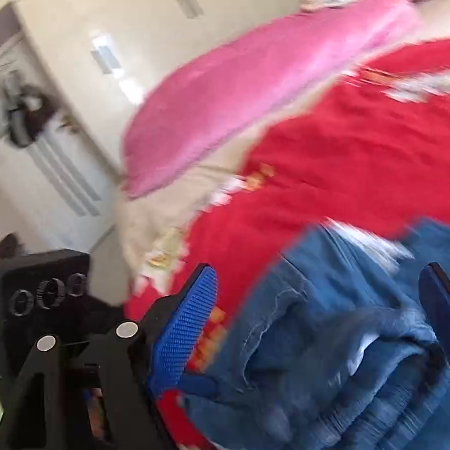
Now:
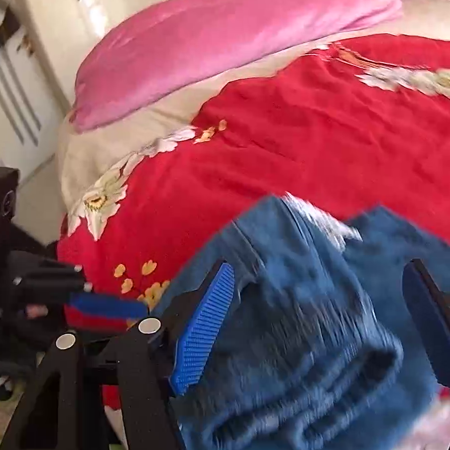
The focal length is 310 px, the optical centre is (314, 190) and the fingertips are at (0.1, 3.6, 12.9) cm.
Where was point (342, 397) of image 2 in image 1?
[405, 407]
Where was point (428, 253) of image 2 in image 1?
out of view
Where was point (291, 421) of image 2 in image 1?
[351, 434]
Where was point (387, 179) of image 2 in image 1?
[430, 190]
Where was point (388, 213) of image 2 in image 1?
[434, 224]
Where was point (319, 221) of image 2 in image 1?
[362, 242]
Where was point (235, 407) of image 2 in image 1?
[290, 422]
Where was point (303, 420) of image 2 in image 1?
[364, 433]
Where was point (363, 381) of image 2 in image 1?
[424, 388]
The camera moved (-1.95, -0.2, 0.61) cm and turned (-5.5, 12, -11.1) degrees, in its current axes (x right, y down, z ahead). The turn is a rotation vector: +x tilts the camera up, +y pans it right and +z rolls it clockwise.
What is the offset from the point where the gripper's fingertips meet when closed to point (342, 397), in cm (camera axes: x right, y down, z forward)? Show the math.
Match in image 1: (405, 407)
Lens distortion: too large to triangulate
Depth by eye ≈ 13.8 cm
Right of the camera ≈ 1.5 cm
Down from the camera ≈ 11.0 cm
From the fingertips = (right, down, depth) - fingertips = (1.5, 11.0, 13.8) - (0.1, 3.6, 12.9) = (1.4, 7.4, 0.9) cm
Between the fingers? no
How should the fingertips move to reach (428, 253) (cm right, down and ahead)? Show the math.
Match in image 1: out of view, so can't triangulate
Depth by eye ≈ 19.1 cm
Right of the camera ≈ 7.5 cm
Down from the camera ≈ 4.1 cm
From the fingertips = (right, down, depth) - fingertips = (7.5, 4.1, 19.1) - (0.1, 3.6, 12.9) = (7.4, 0.5, 6.2) cm
Between the fingers? no
